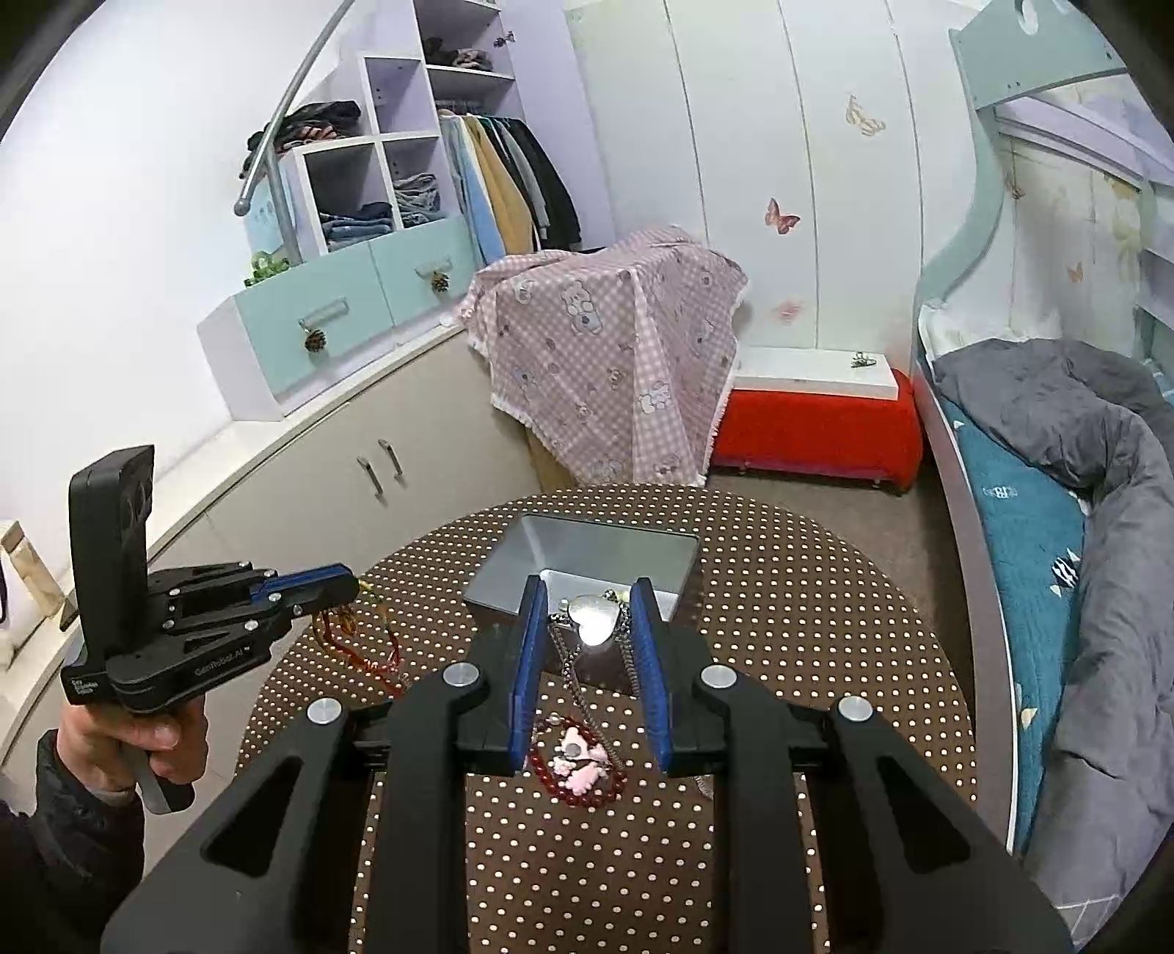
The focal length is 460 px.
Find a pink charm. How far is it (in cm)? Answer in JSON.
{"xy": [580, 783], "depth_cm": 22.3}
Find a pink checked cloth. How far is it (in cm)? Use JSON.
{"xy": [609, 352], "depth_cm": 104.1}
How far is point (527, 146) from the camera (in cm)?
122.6
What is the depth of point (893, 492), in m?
1.310
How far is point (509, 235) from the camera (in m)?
1.207
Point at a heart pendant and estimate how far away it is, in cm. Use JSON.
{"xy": [596, 617], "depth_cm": 12.5}
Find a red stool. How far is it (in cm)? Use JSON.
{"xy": [829, 435], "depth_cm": 129.1}
